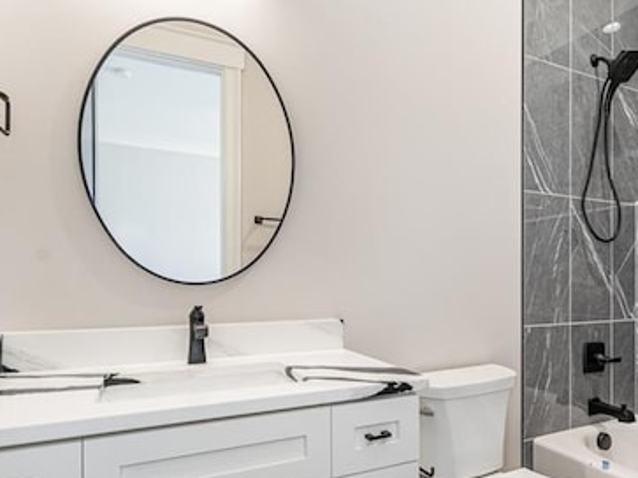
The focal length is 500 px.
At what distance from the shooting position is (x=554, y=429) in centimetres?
200

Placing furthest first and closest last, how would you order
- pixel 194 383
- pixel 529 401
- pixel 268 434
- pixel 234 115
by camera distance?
pixel 529 401 → pixel 234 115 → pixel 194 383 → pixel 268 434

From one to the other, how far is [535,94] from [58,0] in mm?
1707

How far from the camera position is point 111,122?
1.49 meters

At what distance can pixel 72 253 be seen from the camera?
1.43m

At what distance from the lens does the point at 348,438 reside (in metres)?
1.11

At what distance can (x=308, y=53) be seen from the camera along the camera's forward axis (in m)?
1.72

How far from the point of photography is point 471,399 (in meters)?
1.59

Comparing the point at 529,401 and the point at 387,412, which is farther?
the point at 529,401

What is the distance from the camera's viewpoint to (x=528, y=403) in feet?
6.40

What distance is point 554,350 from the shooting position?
6.66ft

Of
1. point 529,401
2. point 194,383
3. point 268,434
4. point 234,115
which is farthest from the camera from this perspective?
point 529,401

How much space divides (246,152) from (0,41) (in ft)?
2.11

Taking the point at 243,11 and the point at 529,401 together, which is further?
the point at 529,401

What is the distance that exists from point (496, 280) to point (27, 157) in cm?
160

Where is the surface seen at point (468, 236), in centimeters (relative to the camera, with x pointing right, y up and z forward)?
(60, 1, 191)

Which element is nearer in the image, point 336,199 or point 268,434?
point 268,434

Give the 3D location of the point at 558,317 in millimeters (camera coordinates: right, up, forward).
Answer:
(1054, -343, 2049)

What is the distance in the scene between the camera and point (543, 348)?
78.9 inches

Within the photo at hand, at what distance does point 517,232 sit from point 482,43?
770 millimetres

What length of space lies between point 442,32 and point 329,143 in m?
0.66

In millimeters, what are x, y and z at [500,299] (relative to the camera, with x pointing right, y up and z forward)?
(745, -249, 1942)

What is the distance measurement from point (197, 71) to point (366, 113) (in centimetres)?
56
